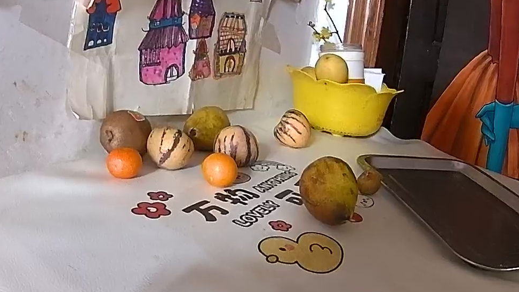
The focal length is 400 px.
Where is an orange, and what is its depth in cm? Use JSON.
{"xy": [219, 167], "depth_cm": 37.4}
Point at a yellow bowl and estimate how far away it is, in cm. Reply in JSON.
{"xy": [335, 107], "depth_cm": 63.6}
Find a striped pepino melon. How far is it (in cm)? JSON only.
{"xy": [234, 141], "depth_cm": 43.3}
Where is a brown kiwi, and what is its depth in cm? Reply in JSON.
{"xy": [124, 129], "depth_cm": 39.2}
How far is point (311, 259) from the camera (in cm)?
28.1
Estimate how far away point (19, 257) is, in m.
0.225
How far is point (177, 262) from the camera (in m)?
0.253
